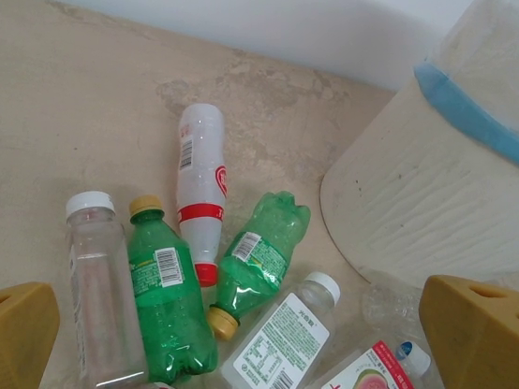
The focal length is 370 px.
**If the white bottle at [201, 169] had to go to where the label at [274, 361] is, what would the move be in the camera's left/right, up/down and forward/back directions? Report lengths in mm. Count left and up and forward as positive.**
[-68, -161, -78]

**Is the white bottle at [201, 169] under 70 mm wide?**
Yes

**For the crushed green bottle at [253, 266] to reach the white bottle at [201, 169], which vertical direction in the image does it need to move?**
up

